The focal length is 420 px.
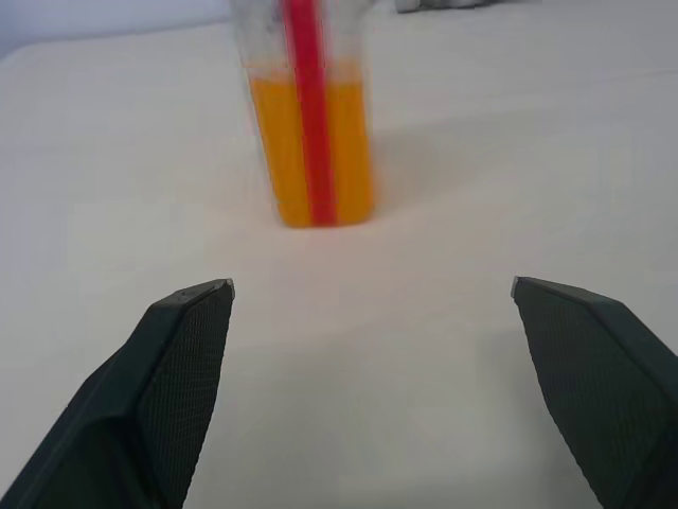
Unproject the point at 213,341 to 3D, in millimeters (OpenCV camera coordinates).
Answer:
(-26, 17, 85)

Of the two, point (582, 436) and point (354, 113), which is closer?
point (582, 436)

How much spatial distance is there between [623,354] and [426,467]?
2.05 inches

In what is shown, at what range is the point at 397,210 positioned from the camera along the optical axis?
0.184 meters

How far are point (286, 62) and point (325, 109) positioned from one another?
21 millimetres

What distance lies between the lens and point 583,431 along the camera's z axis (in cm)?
7.3

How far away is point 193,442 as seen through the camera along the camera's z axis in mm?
73

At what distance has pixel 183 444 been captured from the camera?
69mm

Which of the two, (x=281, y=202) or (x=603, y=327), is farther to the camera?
(x=281, y=202)

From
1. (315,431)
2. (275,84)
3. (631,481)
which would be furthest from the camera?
(275,84)

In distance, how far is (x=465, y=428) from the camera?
0.101m

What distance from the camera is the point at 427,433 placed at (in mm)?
103

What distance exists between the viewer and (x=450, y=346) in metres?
0.120

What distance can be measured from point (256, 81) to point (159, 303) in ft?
0.338

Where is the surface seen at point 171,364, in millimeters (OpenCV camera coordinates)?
(-27, 17, 66)

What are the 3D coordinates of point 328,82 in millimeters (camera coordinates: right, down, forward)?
(-4, -62, 147)

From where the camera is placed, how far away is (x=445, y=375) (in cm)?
11.3

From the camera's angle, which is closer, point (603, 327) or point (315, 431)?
point (603, 327)

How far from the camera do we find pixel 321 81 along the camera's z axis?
0.146 metres

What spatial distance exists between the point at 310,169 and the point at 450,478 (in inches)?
4.59

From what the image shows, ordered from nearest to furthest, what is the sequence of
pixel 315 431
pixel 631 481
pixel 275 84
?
1. pixel 631 481
2. pixel 315 431
3. pixel 275 84

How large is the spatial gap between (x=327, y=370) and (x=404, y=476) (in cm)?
3.2

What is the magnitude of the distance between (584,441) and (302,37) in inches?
5.32
